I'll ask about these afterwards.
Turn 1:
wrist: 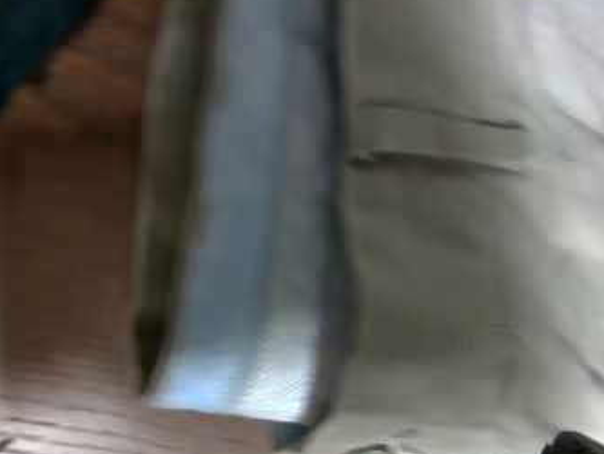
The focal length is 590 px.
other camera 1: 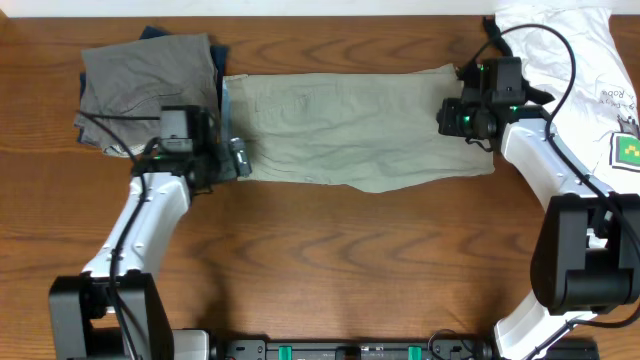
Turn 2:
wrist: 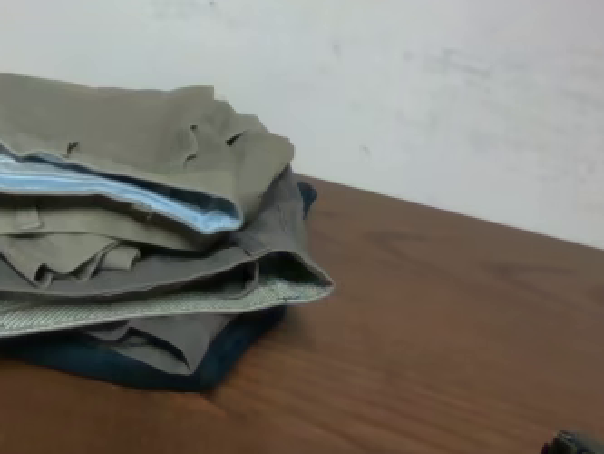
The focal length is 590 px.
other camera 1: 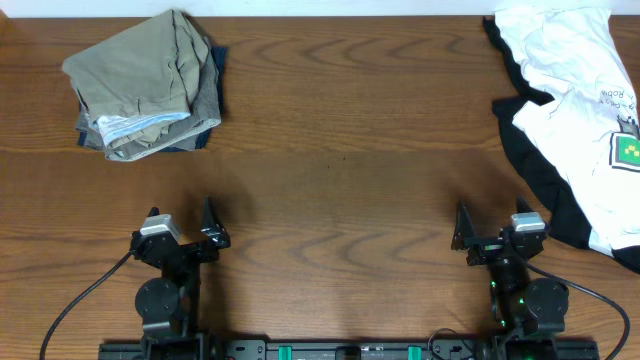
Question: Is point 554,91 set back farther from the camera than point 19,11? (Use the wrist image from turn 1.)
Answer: yes

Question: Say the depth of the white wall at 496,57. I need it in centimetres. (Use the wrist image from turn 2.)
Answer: It's 54.9 cm away.

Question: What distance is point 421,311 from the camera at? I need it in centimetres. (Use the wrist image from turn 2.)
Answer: 45.0 cm from the camera.

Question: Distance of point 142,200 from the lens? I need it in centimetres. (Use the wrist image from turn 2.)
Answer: The camera is 28.0 cm from point 142,200.

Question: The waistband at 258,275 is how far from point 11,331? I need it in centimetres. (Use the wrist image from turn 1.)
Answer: My estimate is 7.2 cm.

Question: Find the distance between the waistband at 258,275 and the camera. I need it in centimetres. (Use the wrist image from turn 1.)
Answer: Somewhere near 13.6 cm.

